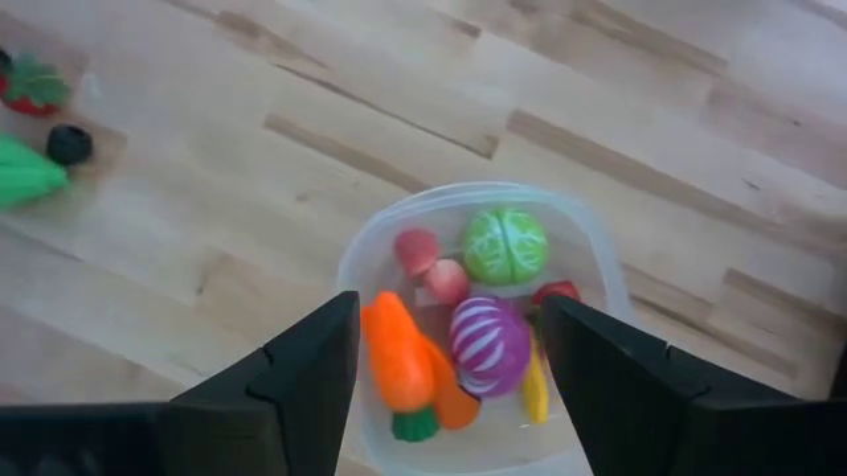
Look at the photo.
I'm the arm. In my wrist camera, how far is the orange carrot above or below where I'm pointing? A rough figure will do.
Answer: Around 94 millimeters down, I think.
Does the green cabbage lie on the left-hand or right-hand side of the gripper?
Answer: Right, as far as I can tell.
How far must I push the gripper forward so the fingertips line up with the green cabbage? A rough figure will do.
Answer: Close to 135 millimeters.
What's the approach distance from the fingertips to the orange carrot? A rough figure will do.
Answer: I'd say 108 millimeters.
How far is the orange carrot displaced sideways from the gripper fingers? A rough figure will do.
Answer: Should be 26 millimeters left.
